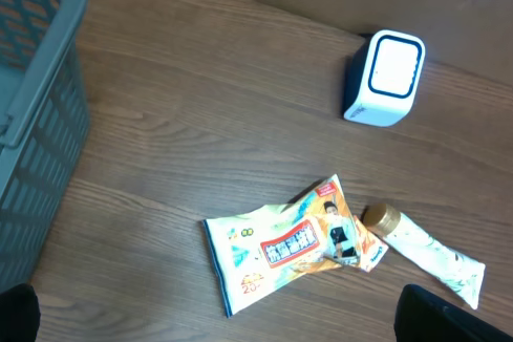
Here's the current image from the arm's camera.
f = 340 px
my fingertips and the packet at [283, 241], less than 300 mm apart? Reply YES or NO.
NO

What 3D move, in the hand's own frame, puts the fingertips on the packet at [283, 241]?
100 mm to the right, 207 mm down and 317 mm forward

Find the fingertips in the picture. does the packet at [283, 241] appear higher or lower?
higher

